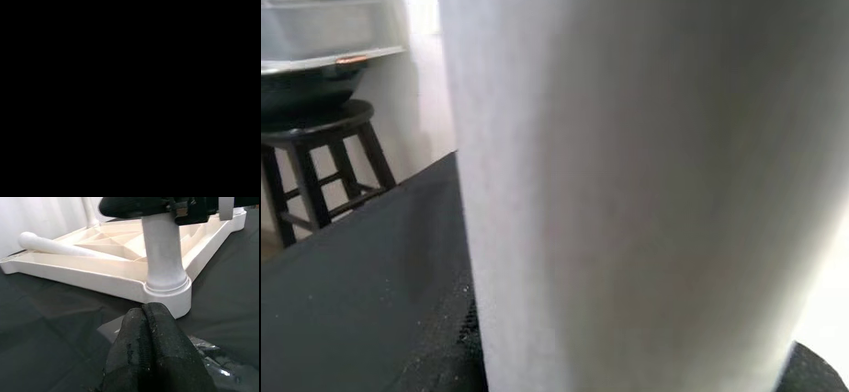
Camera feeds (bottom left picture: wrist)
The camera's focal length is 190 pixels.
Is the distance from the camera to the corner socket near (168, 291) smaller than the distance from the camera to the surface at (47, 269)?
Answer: yes
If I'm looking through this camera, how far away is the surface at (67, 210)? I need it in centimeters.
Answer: About 78 cm from the camera.
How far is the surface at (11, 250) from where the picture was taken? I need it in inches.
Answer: It's roughly 27 in from the lens.
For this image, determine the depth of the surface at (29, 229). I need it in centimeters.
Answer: 71 cm.
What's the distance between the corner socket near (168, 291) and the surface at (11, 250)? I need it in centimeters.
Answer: Somewhere around 70 cm.
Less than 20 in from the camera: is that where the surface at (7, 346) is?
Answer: yes
